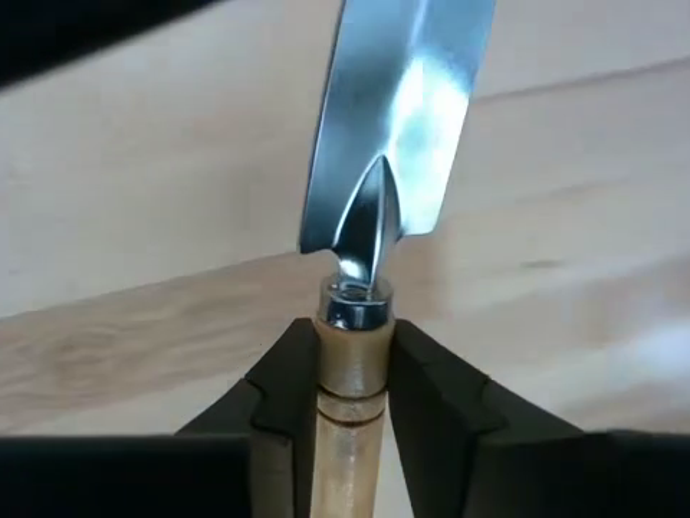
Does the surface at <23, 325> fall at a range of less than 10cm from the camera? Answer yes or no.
no
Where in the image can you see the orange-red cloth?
orange-red cloth not visible
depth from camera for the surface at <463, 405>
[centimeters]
roughly 6.6cm
